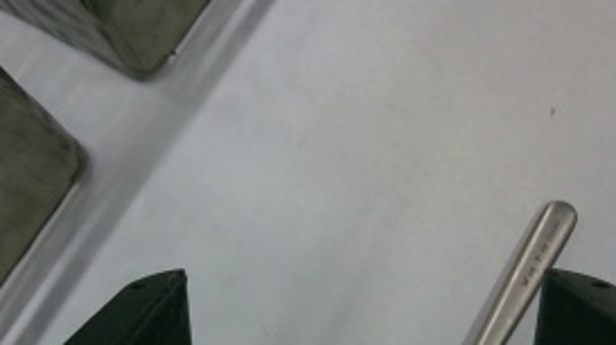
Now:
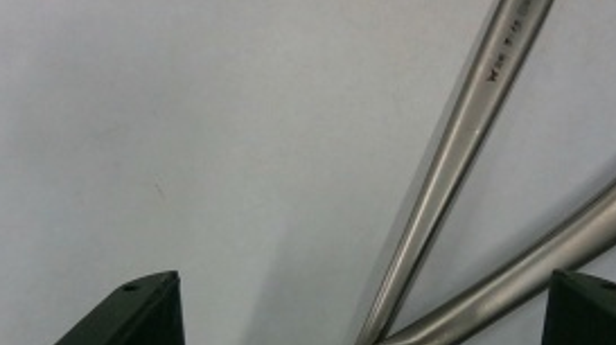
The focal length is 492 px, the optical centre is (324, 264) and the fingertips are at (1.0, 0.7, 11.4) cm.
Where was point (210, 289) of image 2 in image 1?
out of view
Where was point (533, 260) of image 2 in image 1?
out of view
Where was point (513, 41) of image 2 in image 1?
[541, 258]
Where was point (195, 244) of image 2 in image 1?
out of view
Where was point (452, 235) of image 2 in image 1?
out of view
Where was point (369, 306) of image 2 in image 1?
out of view
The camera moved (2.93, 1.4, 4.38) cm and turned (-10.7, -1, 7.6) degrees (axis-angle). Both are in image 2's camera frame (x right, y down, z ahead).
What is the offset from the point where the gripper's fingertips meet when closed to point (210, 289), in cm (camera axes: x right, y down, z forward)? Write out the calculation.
In image 1: out of view, so can't triangulate
Estimated depth: about 13.7 cm
Right of the camera = (x - centre x) * depth / focal length = (210 - 324) * 13.7 / 492 = -3.2 cm
Down from the camera = (y - centre y) * depth / focal length = (289 - 264) * 13.7 / 492 = 0.7 cm
Offset = (right, down, depth) - fingertips = (-3.2, 0.7, 13.7) - (1.0, 0.7, 11.4) = (-4.2, 0.0, 2.3) cm
Between the fingers? no
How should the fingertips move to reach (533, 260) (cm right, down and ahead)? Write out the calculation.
In image 1: out of view, so can't triangulate
Estimated depth: about 13.3 cm
Right of the camera = (x - centre x) * depth / focal length = (533 - 324) * 13.3 / 492 = 5.6 cm
Down from the camera = (y - centre y) * depth / focal length = (260 - 264) * 13.3 / 492 = -0.1 cm
Offset = (right, down, depth) - fingertips = (5.6, -0.1, 13.3) - (1.0, 0.7, 11.4) = (4.6, -0.8, 1.9) cm
Between the fingers? no
